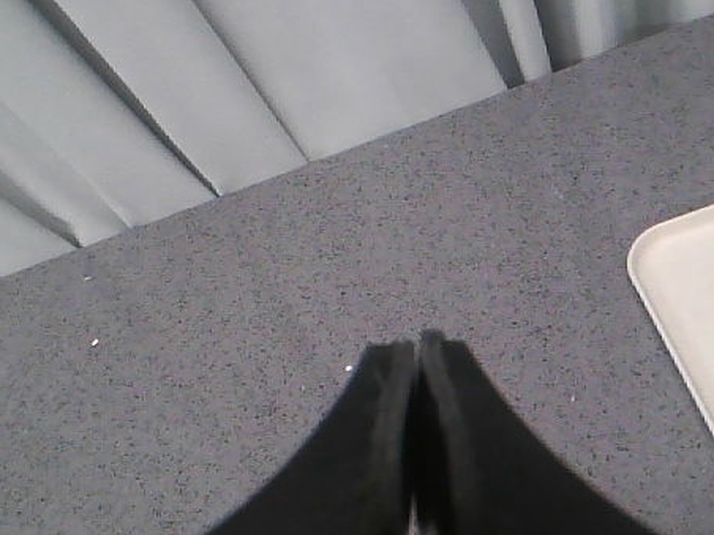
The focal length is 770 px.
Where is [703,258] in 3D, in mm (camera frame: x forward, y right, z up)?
(498, 228, 6)

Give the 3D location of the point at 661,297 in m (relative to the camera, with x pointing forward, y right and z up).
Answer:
(0.493, 0.197, -0.020)

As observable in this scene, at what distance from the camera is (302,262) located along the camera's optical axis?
2.066 feet

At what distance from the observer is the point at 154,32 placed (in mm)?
566

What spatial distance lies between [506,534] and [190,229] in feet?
2.15

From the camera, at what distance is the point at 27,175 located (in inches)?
26.60

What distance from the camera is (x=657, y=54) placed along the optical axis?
62.8 cm

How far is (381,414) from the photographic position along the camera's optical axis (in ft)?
0.32

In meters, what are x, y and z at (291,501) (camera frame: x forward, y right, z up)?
(0.077, -0.006, -0.022)

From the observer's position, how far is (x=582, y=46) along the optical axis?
0.67m

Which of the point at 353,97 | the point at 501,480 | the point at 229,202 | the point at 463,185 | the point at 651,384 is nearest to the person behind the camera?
the point at 501,480

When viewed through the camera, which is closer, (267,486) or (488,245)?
(267,486)

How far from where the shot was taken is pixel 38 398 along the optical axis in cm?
64.5

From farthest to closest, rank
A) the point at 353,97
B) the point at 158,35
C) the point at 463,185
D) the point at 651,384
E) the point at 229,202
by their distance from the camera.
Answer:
1. the point at 229,202
2. the point at 353,97
3. the point at 463,185
4. the point at 158,35
5. the point at 651,384

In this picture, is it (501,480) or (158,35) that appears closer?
(501,480)

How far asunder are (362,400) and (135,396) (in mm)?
541

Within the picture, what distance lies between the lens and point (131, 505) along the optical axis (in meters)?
0.55

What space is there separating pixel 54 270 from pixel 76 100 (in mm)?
192

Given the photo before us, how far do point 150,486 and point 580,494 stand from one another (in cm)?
52.1

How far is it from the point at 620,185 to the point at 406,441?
0.51 meters

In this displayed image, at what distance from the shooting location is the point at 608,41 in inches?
26.21

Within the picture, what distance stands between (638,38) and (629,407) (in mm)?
387
